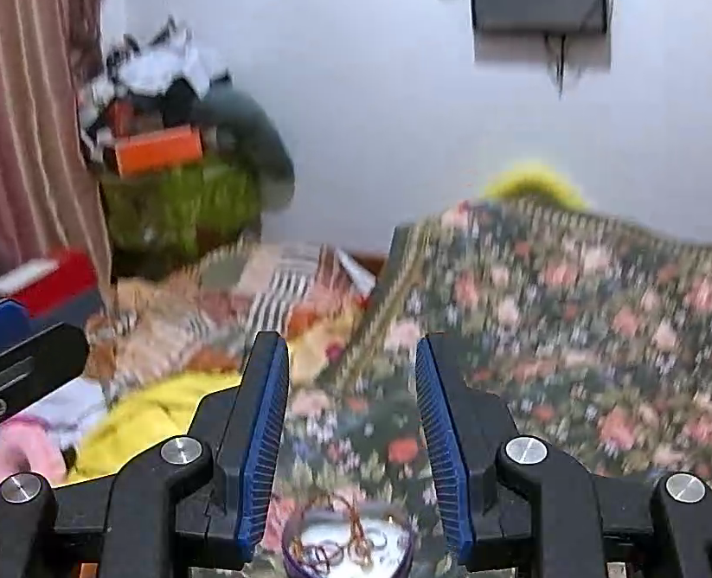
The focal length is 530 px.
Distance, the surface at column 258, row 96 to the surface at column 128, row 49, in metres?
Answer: 0.526 metres
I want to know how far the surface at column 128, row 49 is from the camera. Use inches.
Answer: Approximately 65.9 inches.
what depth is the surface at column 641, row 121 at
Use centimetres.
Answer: About 135.9 centimetres from the camera.
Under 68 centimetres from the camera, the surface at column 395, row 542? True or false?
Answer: True.
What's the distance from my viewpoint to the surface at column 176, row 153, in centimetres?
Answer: Roughly 159.5 centimetres.
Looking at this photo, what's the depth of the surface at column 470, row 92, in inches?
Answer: That's 61.1 inches.
